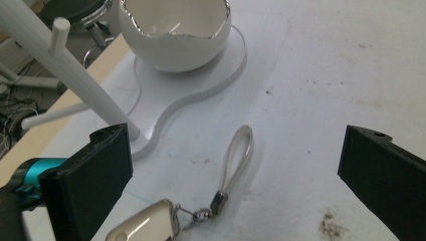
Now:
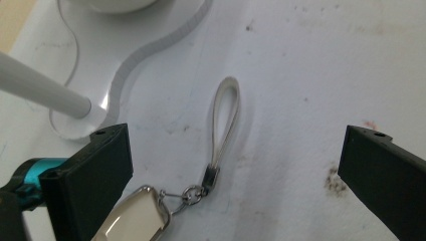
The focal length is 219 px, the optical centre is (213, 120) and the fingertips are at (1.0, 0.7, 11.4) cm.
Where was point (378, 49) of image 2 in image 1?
[376, 119]
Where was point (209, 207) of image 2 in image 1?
[214, 229]
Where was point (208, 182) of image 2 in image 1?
[215, 204]
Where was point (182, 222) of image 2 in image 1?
[189, 238]
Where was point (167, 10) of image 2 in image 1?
[207, 74]
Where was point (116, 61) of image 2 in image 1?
[164, 104]
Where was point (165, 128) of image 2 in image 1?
[190, 158]
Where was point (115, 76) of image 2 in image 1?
[161, 115]
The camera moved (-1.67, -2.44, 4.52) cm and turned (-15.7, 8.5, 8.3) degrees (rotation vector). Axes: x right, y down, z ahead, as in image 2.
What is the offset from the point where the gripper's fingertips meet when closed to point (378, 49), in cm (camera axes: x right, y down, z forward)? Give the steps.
In image 1: (376, 119)
Lens distortion: small
Without the rotation = (376, 119) rotated by (15.7, -8.5, -8.3) degrees = (331, 40)
Parallax in x = 331 - 378 = -47 px
Pixels from centre = 331 - 213 = 118 px
Depth = (focal length * move right - pixels from centre * move ahead) / parallax = (219 * (-1.67) - 118 * 4.52) / (-47) = (-365.73 - 533.36) / (-47) = -899.09 / (-47) = 19.1 cm
Right of the camera: about 14.6 cm
Down from the camera: about -6.3 cm
Offset = (right, down, depth) - fingertips = (14.6, -6.3, 19.1) - (1.0, 0.7, 11.4) = (13.6, -7.0, 7.7) cm
Would the fingertips close on that exact spot? no
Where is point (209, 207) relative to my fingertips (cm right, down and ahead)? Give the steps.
In image 1: (214, 229)
Lens distortion: small
Without the rotation = (214, 229) rotated by (15.7, -8.5, -8.3) degrees = (193, 163)
Parallax in y = 163 - 207 = -44 px
Pixels from centre = 163 - 120 = 43 px
Depth = (focal length * move down - pixels from centre * move ahead) / parallax = (219 * (-2.44) - 43 * 4.52) / (-44) = (-534.36 - 194.36) / (-44) = -728.72 / (-44) = 16.6 cm
Right of the camera = (x - centre x) * depth / focal length = (209 - 213) * 16.6 / 219 = -0.3 cm
Down from the camera = (y - centre y) * depth / focal length = (207 - 120) * 16.6 / 219 = 6.6 cm
Offset = (right, down, depth) - fingertips = (-0.3, 6.6, 16.6) - (1.0, 0.7, 11.4) = (-1.3, 5.9, 5.2) cm
Would the fingertips close on that exact spot? no
